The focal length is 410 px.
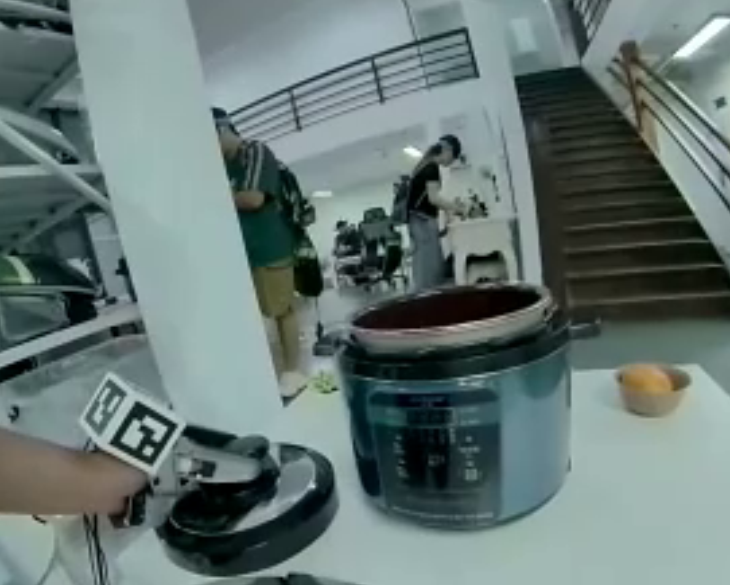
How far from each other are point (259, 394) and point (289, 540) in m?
0.79

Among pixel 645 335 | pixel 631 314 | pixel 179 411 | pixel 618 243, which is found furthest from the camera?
pixel 618 243

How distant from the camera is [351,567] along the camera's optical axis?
35.1 cm

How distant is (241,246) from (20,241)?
1.10m

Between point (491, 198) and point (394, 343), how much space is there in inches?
134.25

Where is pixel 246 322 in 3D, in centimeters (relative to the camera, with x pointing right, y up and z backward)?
(-33.2, -7.7, -111.9)

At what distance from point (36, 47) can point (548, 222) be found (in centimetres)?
255.4

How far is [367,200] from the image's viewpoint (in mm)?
7094

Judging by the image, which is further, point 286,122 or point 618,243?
point 286,122

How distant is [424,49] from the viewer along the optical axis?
20.378 feet

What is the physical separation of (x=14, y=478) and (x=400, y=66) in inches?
284.59

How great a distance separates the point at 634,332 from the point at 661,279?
0.61 metres

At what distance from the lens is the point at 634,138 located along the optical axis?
383.4 centimetres

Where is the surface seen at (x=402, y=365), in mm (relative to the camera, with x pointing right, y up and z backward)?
(33, -61, -345)

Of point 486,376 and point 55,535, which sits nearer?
point 486,376

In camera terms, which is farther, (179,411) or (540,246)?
(540,246)

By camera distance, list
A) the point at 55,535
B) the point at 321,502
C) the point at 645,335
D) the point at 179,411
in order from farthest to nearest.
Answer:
the point at 645,335
the point at 179,411
the point at 55,535
the point at 321,502

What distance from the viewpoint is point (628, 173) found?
3.46m

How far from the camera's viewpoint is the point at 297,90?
6.60 metres

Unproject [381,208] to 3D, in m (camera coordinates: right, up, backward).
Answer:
(0.240, 1.200, -5.991)

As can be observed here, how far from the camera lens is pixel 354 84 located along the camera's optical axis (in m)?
6.49

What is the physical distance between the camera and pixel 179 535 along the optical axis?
356 millimetres

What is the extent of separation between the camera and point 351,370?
388mm
